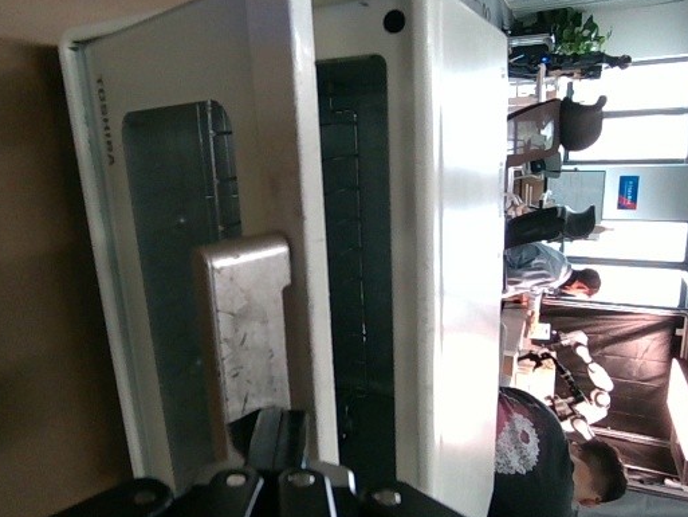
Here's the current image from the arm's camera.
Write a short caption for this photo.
A robot gripper reaches for a Toshiba oven in a room where people are sitting in the background.
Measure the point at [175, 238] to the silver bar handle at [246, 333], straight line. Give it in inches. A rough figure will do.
5
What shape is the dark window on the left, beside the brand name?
It is a long rectangle with rounded corners.
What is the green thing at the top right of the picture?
It is a leafy plant.
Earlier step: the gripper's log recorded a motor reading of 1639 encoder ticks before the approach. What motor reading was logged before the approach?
The logged motor reading was 1639 encoder ticks.
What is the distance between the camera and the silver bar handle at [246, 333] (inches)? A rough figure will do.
6
